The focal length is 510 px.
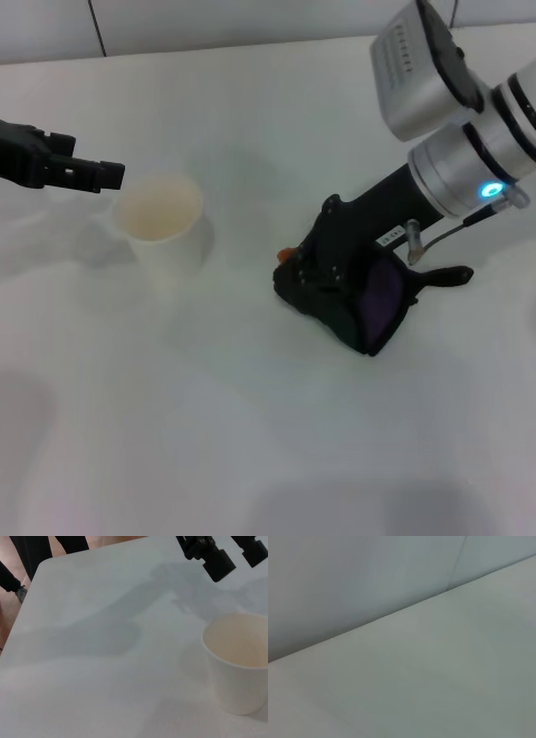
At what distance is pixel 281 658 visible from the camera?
1.454 ft

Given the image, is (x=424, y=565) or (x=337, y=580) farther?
(x=424, y=565)

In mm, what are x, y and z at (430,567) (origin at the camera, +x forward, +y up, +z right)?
(558, 74, 30)

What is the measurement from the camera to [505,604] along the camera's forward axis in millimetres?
621

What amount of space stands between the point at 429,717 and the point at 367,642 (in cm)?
10.3

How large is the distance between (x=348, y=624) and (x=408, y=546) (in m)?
0.095

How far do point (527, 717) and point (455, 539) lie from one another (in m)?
0.211

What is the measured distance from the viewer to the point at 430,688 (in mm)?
462

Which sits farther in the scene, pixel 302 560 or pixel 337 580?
pixel 337 580

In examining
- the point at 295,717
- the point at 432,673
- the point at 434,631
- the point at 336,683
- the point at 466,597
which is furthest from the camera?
the point at 466,597

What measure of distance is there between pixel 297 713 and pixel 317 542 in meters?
0.134

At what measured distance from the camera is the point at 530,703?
0.482 m

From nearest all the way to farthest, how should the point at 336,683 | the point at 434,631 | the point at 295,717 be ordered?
the point at 295,717
the point at 336,683
the point at 434,631

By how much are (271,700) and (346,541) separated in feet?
0.466

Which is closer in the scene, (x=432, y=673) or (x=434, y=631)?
(x=432, y=673)

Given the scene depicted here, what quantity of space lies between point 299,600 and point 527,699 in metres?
0.230

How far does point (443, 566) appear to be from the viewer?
1.891 ft

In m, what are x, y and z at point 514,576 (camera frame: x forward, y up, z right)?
(0.686, 0.079, 0.150)

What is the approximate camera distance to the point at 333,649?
0.470 metres

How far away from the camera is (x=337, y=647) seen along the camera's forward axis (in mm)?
473

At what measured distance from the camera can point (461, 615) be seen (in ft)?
1.891

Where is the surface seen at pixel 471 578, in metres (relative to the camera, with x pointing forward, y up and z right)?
(0.645, 0.073, 0.087)

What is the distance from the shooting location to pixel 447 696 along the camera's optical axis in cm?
45.9
